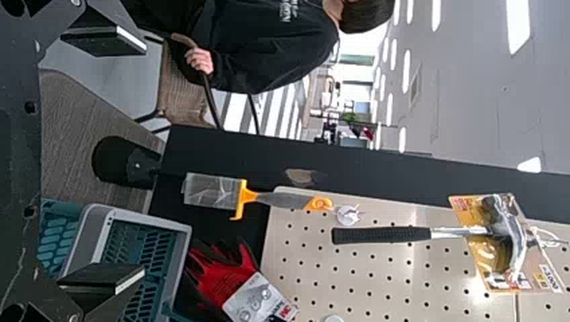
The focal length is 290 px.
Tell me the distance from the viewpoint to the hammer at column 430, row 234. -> The hammer at column 430, row 234 sits about 39.8 cm away.
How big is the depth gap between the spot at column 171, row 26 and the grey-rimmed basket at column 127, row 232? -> The gap is 60.5 cm.
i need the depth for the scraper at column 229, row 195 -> Depth: 47.6 cm.
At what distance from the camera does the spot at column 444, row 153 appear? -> 320.3 cm or so.
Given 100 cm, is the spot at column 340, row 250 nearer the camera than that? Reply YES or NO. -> YES
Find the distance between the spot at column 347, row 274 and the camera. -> About 47.1 cm.
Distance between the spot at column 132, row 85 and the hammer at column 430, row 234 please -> About 165.8 cm apart.
